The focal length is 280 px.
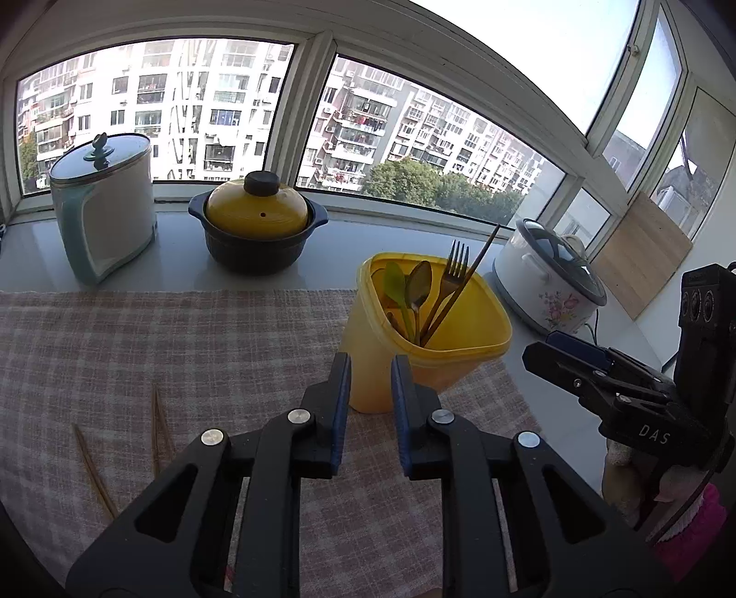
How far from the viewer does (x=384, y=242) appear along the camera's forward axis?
56.2cm

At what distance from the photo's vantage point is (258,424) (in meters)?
0.237

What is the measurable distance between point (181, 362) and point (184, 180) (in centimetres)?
37.8

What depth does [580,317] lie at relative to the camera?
454mm

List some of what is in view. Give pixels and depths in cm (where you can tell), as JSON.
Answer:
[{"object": "checked cloth", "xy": [161, 341], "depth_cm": 25.0}, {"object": "yellow lid", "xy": [258, 226], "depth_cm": 31.7}, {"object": "white-and-teal cooker", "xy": [104, 212]}]

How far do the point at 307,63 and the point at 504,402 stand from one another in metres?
0.597

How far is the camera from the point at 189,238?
377mm

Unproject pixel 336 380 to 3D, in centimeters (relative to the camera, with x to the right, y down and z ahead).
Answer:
(-1.2, 3.2, 9.7)

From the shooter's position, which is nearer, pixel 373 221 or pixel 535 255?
pixel 535 255

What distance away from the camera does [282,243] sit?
1.088 ft

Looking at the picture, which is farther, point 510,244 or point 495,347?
point 510,244

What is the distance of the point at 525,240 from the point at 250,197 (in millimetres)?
479

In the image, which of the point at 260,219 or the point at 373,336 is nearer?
the point at 373,336

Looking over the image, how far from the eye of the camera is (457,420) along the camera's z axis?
76 millimetres

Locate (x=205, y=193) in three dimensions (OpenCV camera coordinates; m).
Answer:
(-0.235, -0.139, 0.343)

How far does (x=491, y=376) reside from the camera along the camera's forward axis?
0.388m

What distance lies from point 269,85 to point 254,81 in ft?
0.094

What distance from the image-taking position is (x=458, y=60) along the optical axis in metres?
0.359
